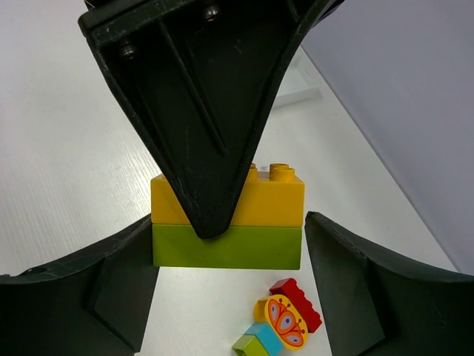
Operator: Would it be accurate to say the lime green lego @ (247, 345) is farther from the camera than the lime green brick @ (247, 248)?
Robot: yes
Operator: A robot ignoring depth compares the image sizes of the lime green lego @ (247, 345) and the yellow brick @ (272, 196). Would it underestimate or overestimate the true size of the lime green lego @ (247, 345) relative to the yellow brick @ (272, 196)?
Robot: underestimate
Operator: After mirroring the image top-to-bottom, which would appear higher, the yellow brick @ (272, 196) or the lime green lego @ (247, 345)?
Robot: the lime green lego
